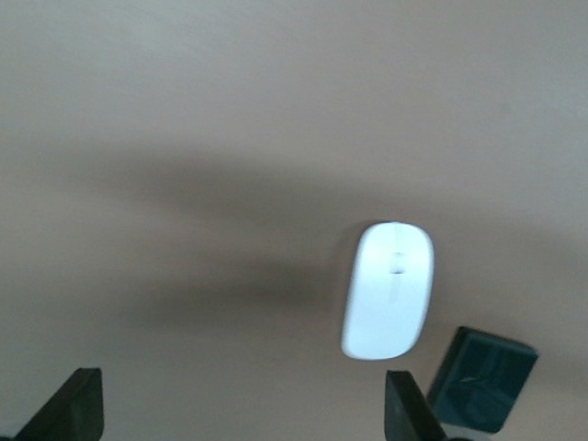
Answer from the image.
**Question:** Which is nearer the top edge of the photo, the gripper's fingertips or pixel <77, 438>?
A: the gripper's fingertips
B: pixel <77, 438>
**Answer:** A

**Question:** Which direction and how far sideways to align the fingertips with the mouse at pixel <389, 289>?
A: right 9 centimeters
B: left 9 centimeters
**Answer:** A

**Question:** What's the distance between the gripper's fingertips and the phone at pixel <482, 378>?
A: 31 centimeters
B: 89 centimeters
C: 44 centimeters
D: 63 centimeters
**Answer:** A

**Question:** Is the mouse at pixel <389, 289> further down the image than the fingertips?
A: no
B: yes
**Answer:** A

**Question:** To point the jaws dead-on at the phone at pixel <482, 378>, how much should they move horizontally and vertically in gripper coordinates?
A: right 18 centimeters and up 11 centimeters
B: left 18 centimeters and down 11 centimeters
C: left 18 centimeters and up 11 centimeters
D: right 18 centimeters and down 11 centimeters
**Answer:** D

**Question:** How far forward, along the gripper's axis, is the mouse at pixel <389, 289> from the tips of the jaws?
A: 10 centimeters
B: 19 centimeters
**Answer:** B

